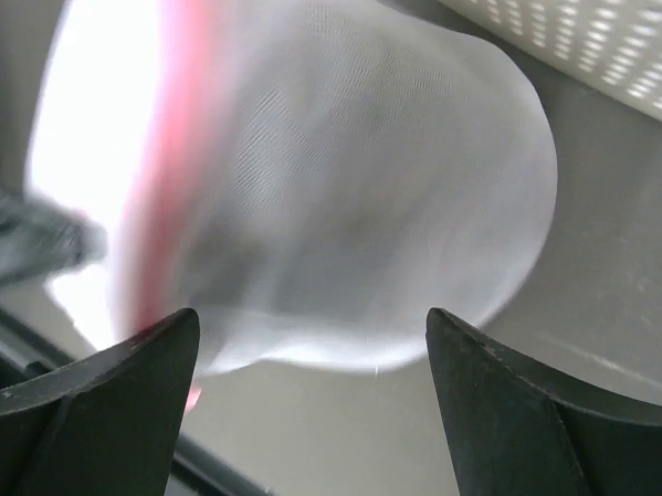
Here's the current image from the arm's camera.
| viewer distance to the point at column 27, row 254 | 0.175 m |
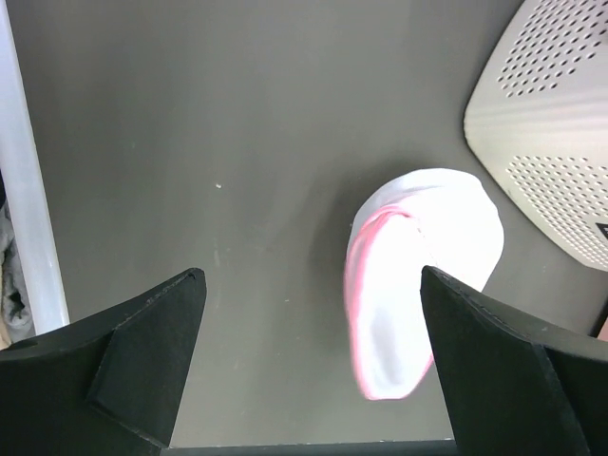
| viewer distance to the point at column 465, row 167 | 0.405 m |
